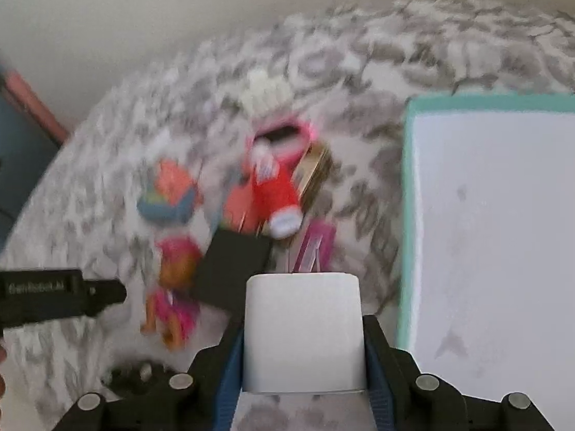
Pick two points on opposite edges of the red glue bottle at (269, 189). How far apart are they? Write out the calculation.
Real size ≈ 2.5 cm
Endpoints: (253, 195), (292, 182)
Size in the image = √((292 - 253)² + (195 - 182)²) = 41 px
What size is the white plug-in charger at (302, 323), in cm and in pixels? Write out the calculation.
Real size ≈ 4.2 cm
Endpoints: (301, 273), (304, 393)
Size in the image = √((304 - 301)² + (393 - 273)²) = 120 px
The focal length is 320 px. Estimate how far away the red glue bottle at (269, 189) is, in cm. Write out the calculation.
Depth = focal length · real size / size in the image = 320 · 2.5 / 41 = 19.5 cm
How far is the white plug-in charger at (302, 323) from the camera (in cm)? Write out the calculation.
Depth = focal length · real size / size in the image = 320 · 4.2 / 120 = 11.2 cm
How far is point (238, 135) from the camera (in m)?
0.310
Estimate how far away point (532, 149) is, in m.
0.174
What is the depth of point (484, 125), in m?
0.192
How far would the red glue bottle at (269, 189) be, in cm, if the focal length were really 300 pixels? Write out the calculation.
Depth = focal length · real size / size in the image = 300 · 2.5 / 41 = 18.3 cm
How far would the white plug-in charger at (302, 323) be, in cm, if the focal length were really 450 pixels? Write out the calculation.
Depth = focal length · real size / size in the image = 450 · 4.2 / 120 = 15.8 cm
